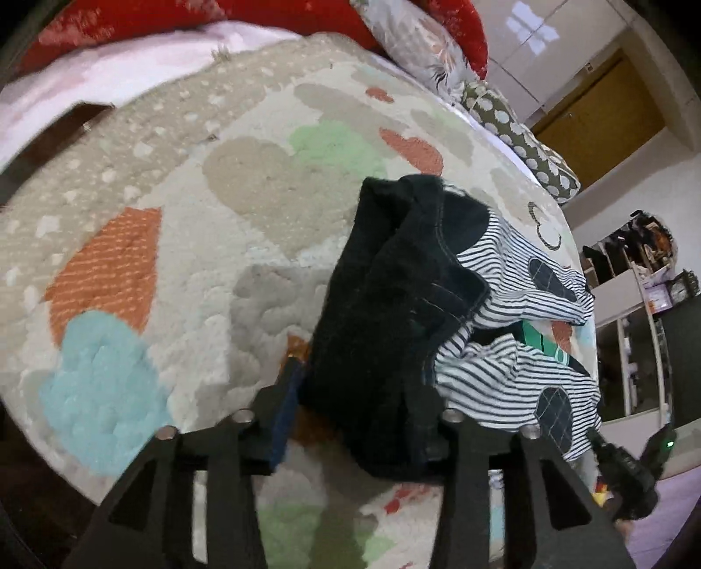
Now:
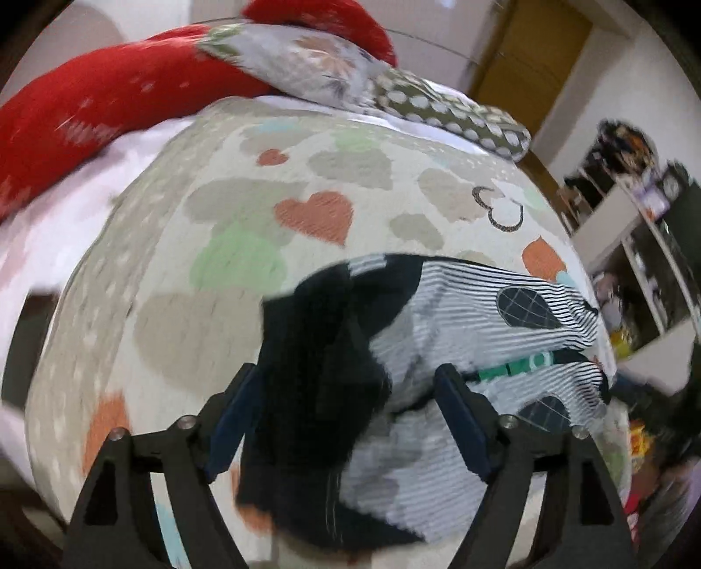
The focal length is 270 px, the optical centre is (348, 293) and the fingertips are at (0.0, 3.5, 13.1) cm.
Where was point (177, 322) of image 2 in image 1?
[264, 168]
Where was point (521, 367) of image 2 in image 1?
[551, 351]
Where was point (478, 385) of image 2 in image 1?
[522, 348]
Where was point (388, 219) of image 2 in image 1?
[468, 186]
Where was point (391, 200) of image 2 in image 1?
[471, 174]
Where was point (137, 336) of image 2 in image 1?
[208, 165]
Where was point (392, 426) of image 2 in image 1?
[468, 350]
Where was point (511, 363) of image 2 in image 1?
[544, 342]
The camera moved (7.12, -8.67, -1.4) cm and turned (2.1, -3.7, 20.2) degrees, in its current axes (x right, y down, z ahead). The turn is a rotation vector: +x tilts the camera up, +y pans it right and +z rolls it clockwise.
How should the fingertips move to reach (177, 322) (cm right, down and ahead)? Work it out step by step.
In image 1: (264, 168)
Lens distortion: too large to triangulate
Estimated depth ≈ 19.9 cm
Right of the camera ≈ -14.8 cm
Down from the camera ≈ 2.5 cm
Offset = (right, down, depth) − fingertips = (-14.8, 2.5, 19.9) − (0.0, 3.5, 13.1) = (-14.8, -1.0, 6.8) cm
Would the fingertips close on that exact spot? no
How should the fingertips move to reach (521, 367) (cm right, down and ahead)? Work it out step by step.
In image 1: (551, 351)
Lens distortion: too large to triangulate
Estimated depth ≈ 23.1 cm
Right of the camera ≈ 18.0 cm
Down from the camera ≈ 7.7 cm
Offset = (right, down, depth) − fingertips = (18.0, 7.7, 23.1) − (0.0, 3.5, 13.1) = (18.0, 4.2, 10.0) cm
Would the fingertips close on that exact spot? no
